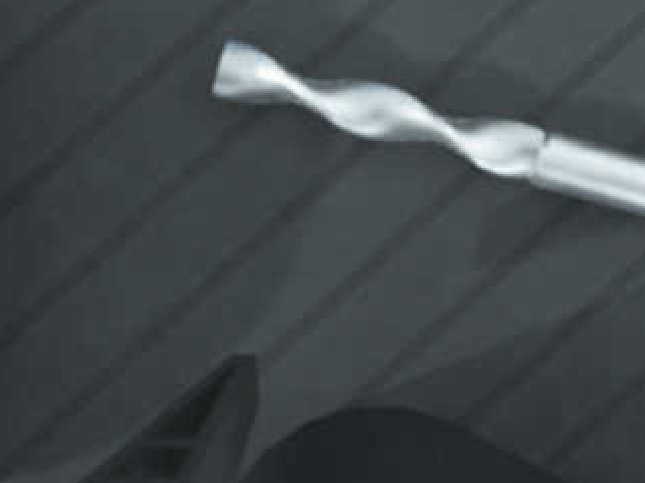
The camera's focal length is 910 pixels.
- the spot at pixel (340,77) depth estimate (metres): 0.141
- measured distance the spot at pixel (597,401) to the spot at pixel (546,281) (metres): 0.022
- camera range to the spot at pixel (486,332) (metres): 0.147
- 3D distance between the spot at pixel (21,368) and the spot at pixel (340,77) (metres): 0.067
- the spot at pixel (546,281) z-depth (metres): 0.145
